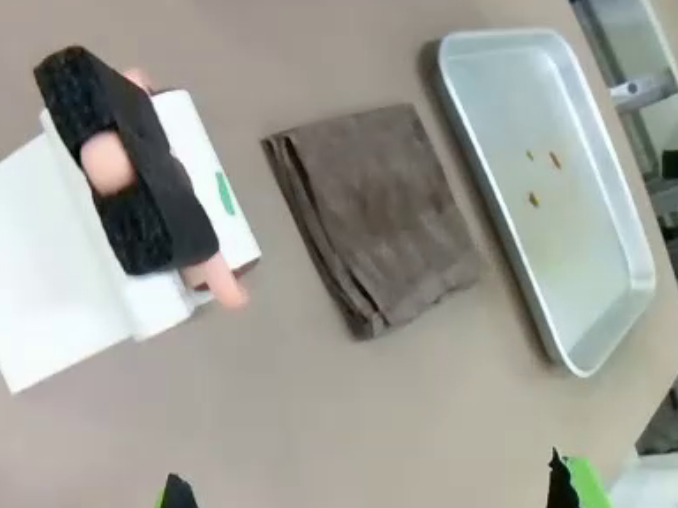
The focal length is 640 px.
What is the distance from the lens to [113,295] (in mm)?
271

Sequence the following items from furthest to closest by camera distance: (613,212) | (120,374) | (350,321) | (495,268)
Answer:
(613,212)
(495,268)
(350,321)
(120,374)

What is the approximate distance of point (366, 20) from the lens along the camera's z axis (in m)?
0.550

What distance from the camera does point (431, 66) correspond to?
594 millimetres

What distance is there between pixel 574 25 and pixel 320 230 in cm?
65.8

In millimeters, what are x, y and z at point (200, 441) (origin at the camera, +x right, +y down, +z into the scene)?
(-81, 106, 349)

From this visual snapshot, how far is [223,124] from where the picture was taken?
42.0 centimetres

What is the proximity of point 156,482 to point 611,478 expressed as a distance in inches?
20.89

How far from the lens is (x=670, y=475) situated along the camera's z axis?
0.778m

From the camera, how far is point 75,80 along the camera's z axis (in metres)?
0.195

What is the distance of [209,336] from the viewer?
37.3cm

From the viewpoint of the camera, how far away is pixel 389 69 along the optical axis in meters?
0.551

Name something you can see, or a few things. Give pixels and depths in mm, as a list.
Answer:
- roller (136,184): 200 mm

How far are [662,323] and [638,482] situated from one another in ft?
0.771

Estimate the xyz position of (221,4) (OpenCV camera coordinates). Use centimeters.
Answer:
(-8.8, -18.6, 44.5)

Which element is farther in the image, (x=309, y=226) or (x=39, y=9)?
(x=309, y=226)

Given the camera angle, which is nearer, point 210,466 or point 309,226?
point 210,466

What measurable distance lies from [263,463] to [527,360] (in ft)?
0.982
